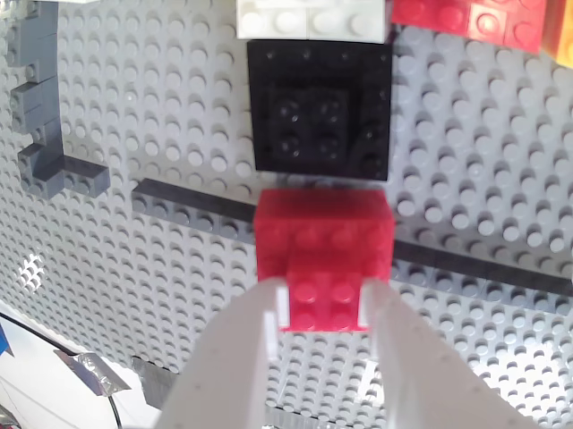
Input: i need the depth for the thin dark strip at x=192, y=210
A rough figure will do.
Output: 14 cm.
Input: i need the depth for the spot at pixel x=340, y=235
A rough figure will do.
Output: 11 cm.
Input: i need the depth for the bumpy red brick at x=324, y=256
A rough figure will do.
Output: 11 cm.
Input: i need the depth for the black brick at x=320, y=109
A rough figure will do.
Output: 10 cm.
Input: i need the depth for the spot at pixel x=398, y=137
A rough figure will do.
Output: 12 cm.
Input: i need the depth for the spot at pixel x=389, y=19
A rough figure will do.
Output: 9 cm.
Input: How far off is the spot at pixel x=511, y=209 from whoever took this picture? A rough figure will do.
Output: 12 cm.
